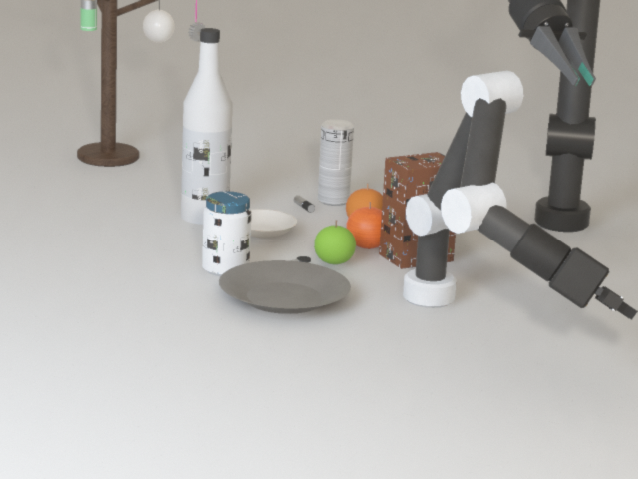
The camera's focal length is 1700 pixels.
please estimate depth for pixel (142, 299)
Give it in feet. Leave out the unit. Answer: 7.7
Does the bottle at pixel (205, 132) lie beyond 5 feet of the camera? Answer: Yes.
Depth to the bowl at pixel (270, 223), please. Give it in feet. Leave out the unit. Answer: 8.8
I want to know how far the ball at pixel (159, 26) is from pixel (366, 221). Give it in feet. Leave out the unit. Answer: 2.0
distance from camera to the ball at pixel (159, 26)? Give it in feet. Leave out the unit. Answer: 9.6
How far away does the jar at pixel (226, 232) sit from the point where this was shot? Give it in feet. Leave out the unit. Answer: 7.9
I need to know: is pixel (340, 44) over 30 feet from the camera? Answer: No.
